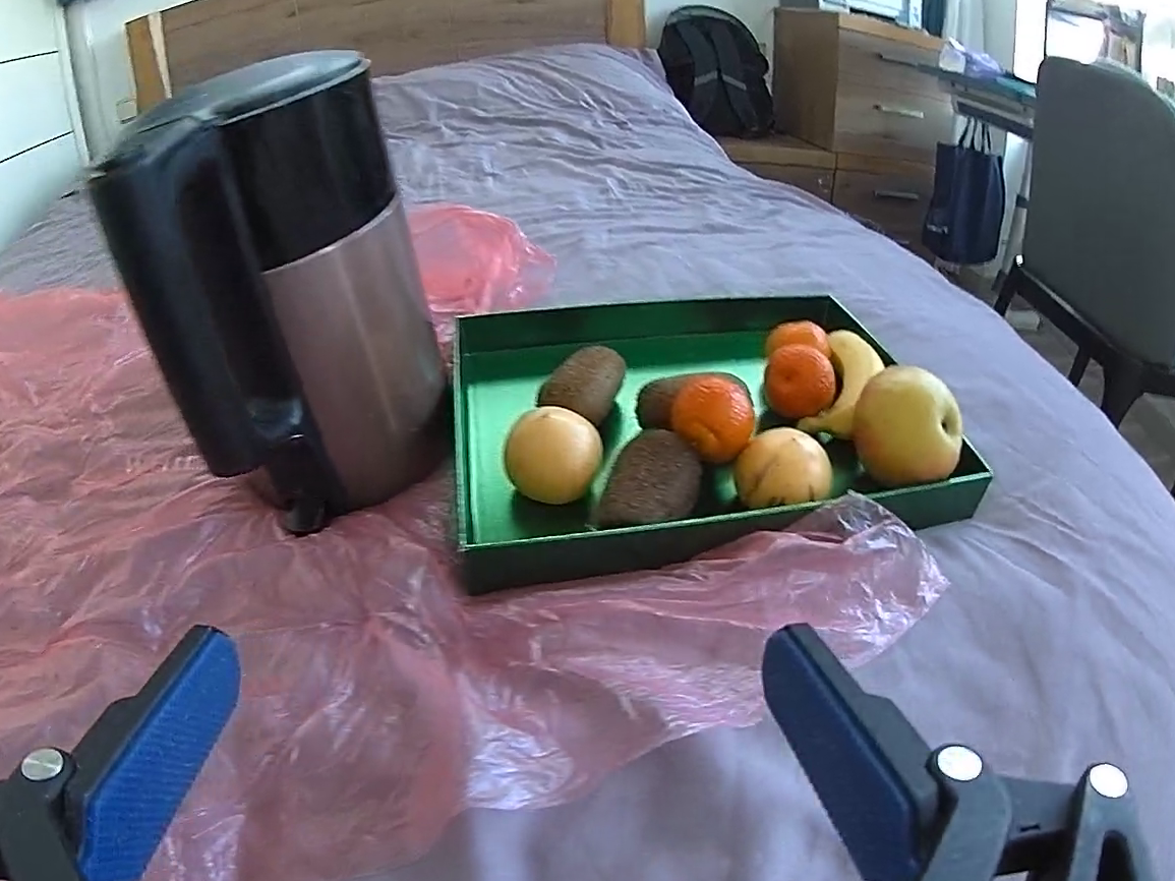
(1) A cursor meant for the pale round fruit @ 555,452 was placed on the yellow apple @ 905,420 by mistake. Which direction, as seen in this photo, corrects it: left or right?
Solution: left
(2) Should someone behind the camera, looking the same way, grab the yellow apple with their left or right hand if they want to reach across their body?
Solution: left
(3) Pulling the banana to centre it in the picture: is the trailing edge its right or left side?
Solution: right
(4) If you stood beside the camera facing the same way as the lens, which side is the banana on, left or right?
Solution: right
